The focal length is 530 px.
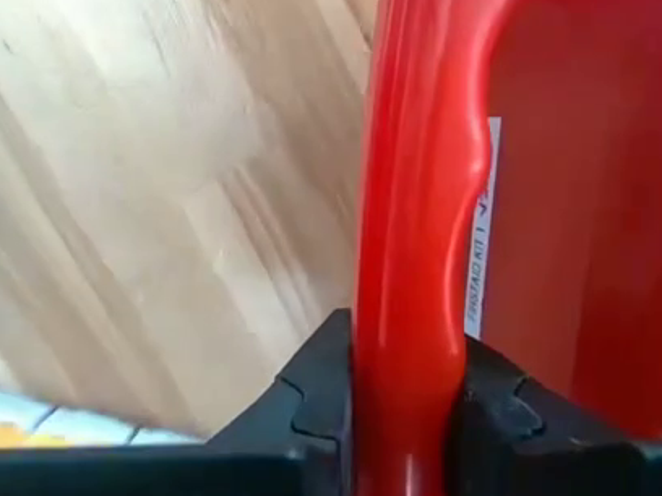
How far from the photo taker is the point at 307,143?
7.89 inches

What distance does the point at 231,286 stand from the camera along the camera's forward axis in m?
0.208

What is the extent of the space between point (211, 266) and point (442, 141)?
0.154 meters

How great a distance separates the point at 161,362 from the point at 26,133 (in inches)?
3.93

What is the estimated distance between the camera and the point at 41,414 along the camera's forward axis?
21.1 centimetres

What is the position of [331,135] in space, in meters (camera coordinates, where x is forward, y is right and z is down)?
(0.200, 0.000, -0.043)

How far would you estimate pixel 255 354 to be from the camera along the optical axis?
0.213 m

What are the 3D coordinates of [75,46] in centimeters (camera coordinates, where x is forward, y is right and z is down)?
(19.2, -9.3, -7.3)

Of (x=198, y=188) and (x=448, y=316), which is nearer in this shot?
(x=448, y=316)

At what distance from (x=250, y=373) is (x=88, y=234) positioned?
0.083m

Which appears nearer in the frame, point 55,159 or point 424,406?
point 424,406

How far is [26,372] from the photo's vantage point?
211mm

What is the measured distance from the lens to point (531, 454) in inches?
2.12

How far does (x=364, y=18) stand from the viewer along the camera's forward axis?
7.58 inches

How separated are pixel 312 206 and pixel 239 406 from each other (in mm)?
87

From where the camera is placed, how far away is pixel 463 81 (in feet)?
0.218

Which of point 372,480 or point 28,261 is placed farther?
point 28,261

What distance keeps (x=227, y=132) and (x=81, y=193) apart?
0.196 feet

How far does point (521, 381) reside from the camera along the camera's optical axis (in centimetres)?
7.3

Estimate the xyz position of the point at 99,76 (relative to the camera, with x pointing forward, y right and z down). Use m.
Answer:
(0.194, -0.085, -0.063)

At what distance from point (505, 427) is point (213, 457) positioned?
0.039 m
